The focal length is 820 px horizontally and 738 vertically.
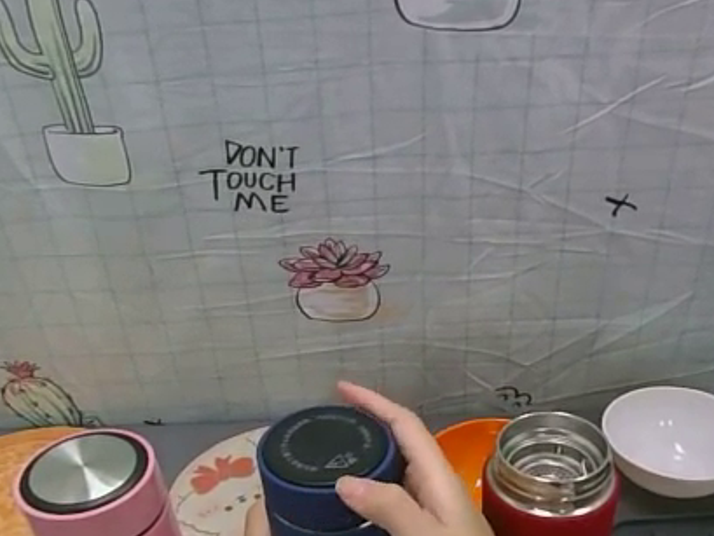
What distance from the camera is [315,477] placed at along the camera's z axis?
13.94 inches

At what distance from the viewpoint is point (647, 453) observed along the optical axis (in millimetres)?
625

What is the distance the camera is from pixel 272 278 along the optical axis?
2.129 feet

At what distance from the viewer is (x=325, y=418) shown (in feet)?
1.262

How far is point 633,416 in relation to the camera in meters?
0.620

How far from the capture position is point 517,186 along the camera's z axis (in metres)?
0.598

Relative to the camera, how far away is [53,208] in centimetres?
62.8

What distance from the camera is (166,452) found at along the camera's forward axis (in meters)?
0.754

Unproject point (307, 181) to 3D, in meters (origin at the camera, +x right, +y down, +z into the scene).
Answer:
(-0.036, -0.068, 0.606)

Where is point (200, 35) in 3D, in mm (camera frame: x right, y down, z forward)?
(-100, -164, 554)

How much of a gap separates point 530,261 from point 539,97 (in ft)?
0.455

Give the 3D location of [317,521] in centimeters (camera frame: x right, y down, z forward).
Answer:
(-1.8, 12.6, 36.1)

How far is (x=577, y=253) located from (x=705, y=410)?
0.166 meters

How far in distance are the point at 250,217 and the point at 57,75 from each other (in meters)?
0.163

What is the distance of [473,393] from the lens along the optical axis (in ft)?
2.323
